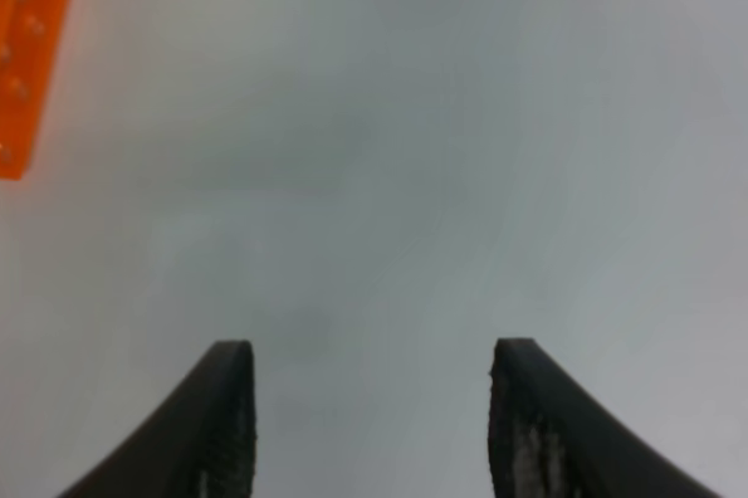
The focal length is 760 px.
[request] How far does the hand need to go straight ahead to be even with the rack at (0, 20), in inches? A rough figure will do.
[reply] Roughly 11 inches.
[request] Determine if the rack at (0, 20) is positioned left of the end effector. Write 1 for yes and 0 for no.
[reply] 1
